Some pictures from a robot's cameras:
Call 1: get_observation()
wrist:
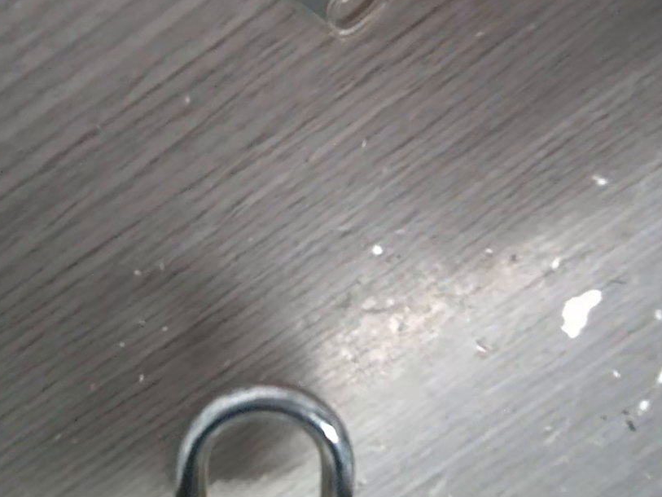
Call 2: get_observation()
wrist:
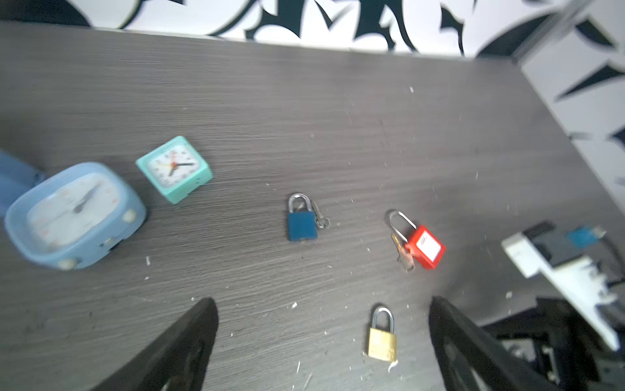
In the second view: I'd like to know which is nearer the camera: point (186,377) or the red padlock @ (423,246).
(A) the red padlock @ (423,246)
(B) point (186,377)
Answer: B
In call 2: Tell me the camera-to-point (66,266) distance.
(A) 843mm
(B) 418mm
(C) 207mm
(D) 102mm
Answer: C
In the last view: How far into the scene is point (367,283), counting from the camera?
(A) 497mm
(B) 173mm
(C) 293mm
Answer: C
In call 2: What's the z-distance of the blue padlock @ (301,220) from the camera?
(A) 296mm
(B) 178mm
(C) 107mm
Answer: A
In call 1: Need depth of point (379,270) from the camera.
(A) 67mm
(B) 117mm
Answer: B
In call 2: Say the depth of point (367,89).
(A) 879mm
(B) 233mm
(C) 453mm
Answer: C
